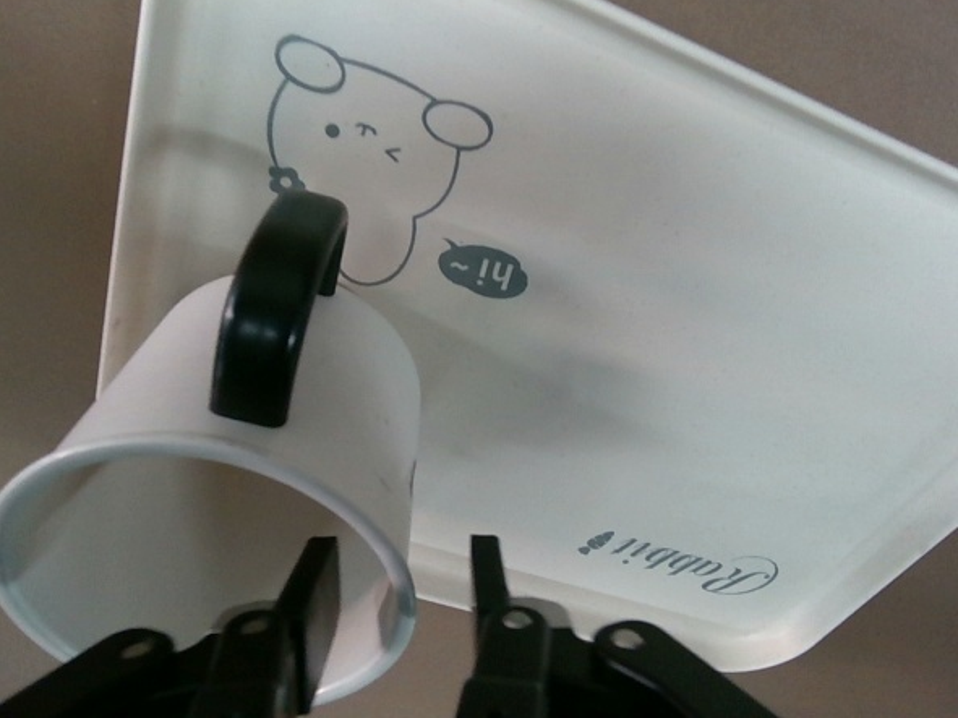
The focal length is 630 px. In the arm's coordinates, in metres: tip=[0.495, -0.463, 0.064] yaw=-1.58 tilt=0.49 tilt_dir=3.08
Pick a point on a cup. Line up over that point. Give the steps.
Cup: pixel (171, 514)
Spot straight below the gripper: (405, 573)
Error right in the image ≈ -0.073 m
Error up in the image ≈ -0.006 m (measured in the arm's xy plane; from this camera angle, the point appears above the landing spot)
Image right, in the arm's axes = (cos(yaw), sin(yaw)) = (cos(-1.58), sin(-1.58)) = (-0.009, -1.000)
Image up, in the arm's axes = (-sin(yaw), cos(yaw)) = (1.000, -0.009)
Move = error right × image right + error up × image up = -0.073 × (-0.009, -1.000) + (-0.006) × (1.000, -0.009) = (-0.005, 0.073) m
Target = tip + move = (0.495, -0.463) + (-0.005, 0.073) = (0.490, -0.390) m
Distance to move = √((-0.005)² + 0.073²) = 0.073 m
Lined up before the move (within 0.02 m)? 0.073 ≥ 0.02, so no
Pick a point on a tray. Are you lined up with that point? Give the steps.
Tray: pixel (663, 281)
Spot straight below the gripper: (405, 573)
Error right in the image ≈ 0.078 m
Error up in the image ≈ 0.048 m
Image right, in the arm's axes = (cos(yaw), sin(yaw)) = (cos(-1.58), sin(-1.58)) = (-0.009, -1.000)
Image up, in the arm's axes = (-sin(yaw), cos(yaw)) = (1.000, -0.009)
Move = error right × image right + error up × image up = 0.078 × (-0.009, -1.000) + 0.048 × (1.000, -0.009) = (0.047, -0.078) m
Target = tip + move = (0.495, -0.463) + (0.047, -0.078) = (0.542, -0.541) m
Distance to move = √(0.047² + (-0.078)²) = 0.091 m
Lined up (within 0.02 m)? 0.091 ≥ 0.02, so no
